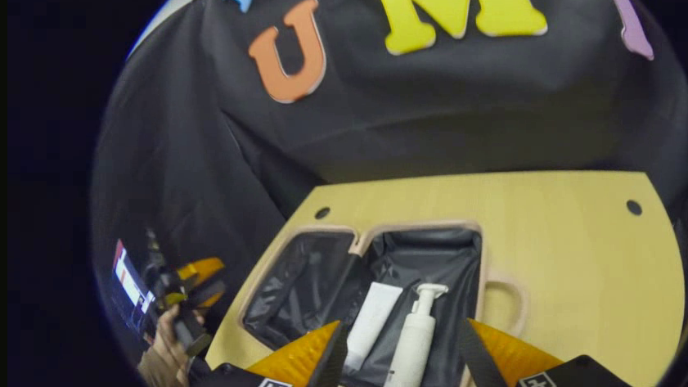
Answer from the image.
Find a yellow table and give the pixel. -> (579, 263)
Locate a white tube and estimate the distance from the camera (m). -> (373, 316), 0.381 m
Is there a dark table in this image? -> no
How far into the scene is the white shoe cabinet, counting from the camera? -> not found
